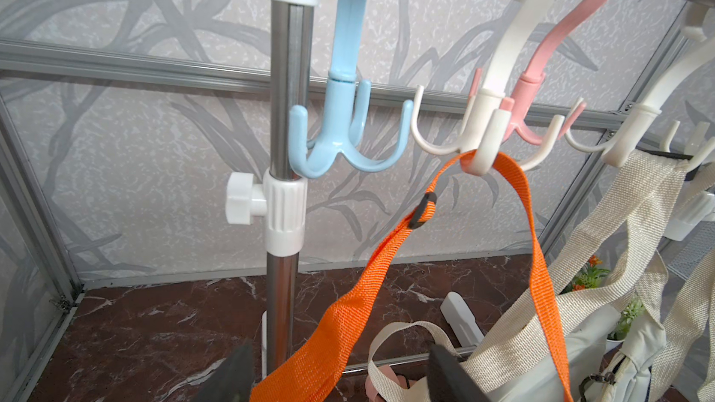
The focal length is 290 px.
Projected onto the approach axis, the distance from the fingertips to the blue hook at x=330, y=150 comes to 8.4 centimeters.
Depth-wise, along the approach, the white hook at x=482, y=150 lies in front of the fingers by 9.6 centimeters.
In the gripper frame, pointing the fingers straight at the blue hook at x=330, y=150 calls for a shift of 0.5 centimeters to the left and 4.0 centimeters up.
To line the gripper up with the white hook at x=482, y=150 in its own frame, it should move 8.1 centimeters to the right and 3.6 centimeters up.
